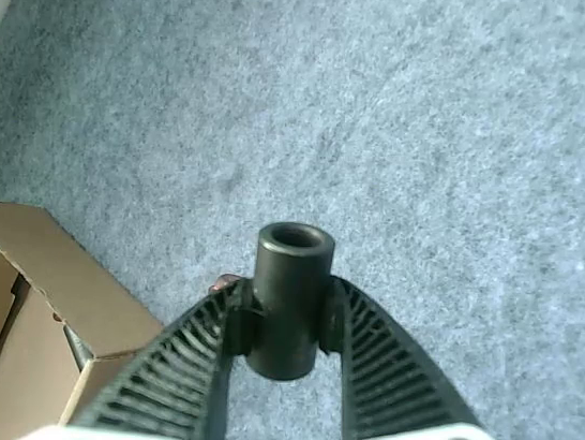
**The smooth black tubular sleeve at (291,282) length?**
~3.9 cm

